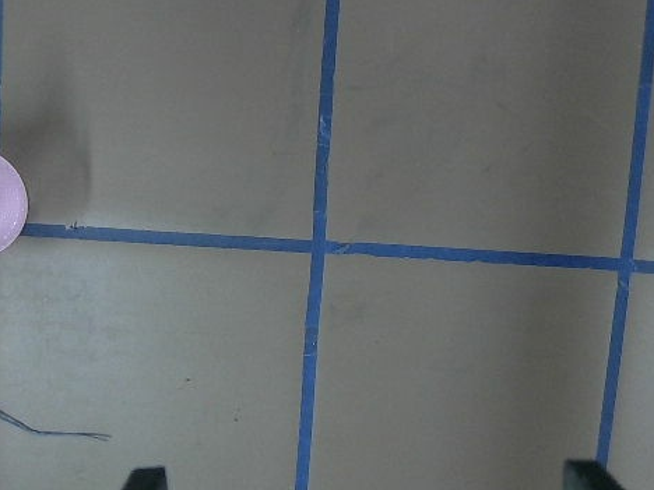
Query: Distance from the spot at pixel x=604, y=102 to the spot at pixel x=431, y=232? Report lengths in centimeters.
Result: About 16.2 cm.
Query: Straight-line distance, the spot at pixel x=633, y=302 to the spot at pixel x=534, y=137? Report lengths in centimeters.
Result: About 15.2 cm.
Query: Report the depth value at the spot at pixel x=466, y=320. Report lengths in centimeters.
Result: About 50.8 cm.
